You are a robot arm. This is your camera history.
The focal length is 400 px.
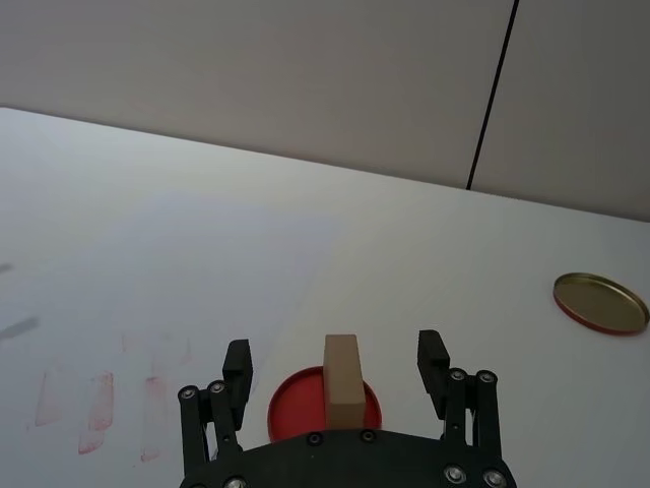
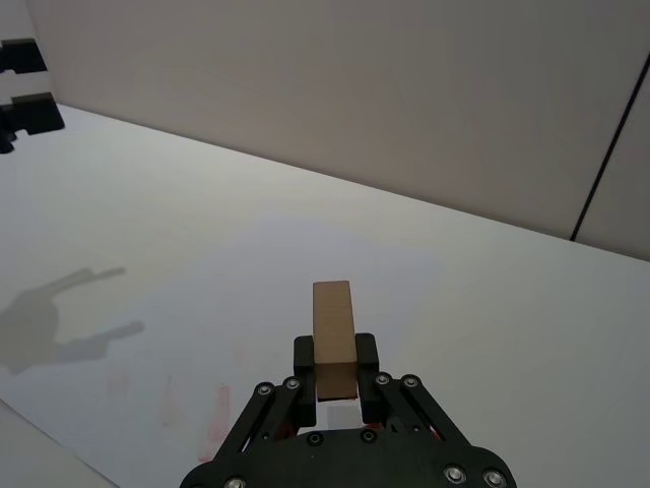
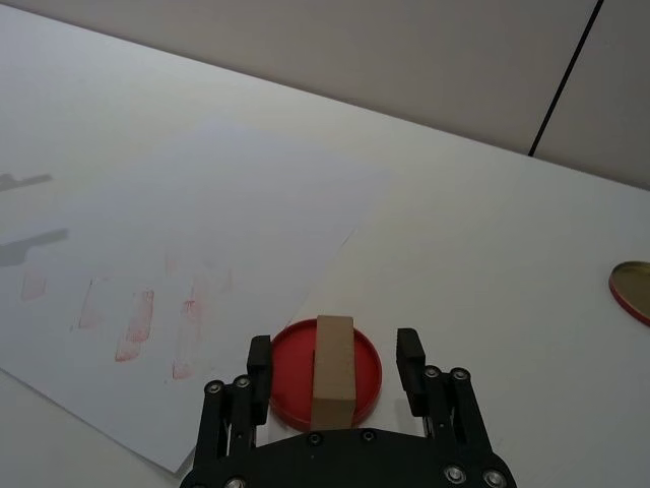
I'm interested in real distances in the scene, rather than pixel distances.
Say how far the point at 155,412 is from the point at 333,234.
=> Approximately 177 millimetres
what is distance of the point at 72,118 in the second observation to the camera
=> Approximately 734 millimetres
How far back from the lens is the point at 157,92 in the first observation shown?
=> Approximately 538 millimetres
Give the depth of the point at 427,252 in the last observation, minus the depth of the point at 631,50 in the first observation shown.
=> -49 millimetres
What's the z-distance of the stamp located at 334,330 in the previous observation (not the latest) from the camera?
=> Approximately 169 millimetres
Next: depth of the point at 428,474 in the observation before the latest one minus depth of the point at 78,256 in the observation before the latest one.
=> Approximately -286 millimetres
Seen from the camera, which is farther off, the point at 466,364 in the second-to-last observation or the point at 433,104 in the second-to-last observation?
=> The point at 433,104 in the second-to-last observation
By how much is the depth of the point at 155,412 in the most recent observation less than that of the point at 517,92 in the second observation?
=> 198 millimetres
